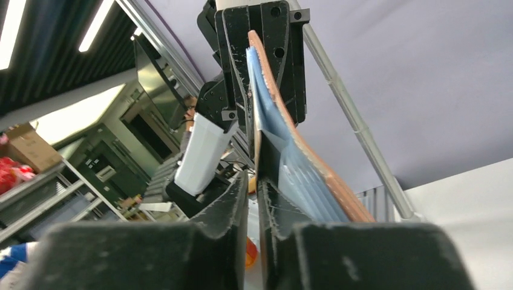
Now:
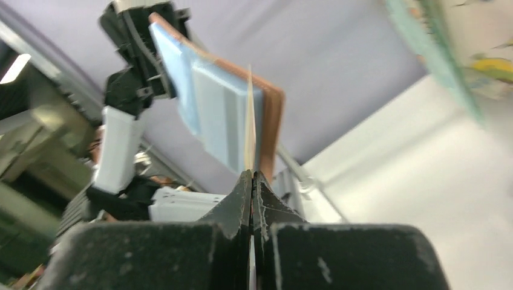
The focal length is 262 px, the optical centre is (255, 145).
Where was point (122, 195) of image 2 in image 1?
[199, 197]
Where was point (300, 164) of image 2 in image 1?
[402, 188]
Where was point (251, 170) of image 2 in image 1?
moved
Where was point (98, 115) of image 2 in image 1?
[192, 92]
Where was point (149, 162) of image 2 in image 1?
[232, 148]
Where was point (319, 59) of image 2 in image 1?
[471, 61]
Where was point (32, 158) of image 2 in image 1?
[144, 106]
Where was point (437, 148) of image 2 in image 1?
out of view
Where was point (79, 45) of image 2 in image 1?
[183, 19]
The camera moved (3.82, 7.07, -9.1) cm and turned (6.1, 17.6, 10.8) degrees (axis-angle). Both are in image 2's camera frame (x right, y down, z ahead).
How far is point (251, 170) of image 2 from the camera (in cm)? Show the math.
Match in image 1: it moved, so can't triangulate
Depth ≈ 13.8 cm
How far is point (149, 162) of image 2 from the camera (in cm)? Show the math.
Match in image 1: (232, 148)
Lens distortion: small
With the camera's turn undone = (232, 148) rotated by (-6.1, -17.6, -10.8) degrees = (150, 190)
Shift in y = 190 - 162 = 28 px
Pixels from centre = 190 - 145 = 45 px
Depth = (focal length · move down - pixels from centre · move ahead) / shift = (262 · 7.07 - 45 · (-9.1)) / 28 = (1852.34 - (-409.5)) / 28 = 2261.84 / 28 = 80.8 cm
